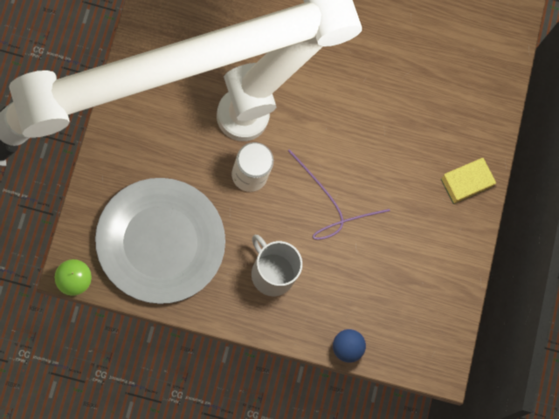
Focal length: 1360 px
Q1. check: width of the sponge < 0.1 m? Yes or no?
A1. yes

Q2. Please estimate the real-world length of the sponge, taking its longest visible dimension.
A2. 0.10 m

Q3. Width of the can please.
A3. 0.07 m

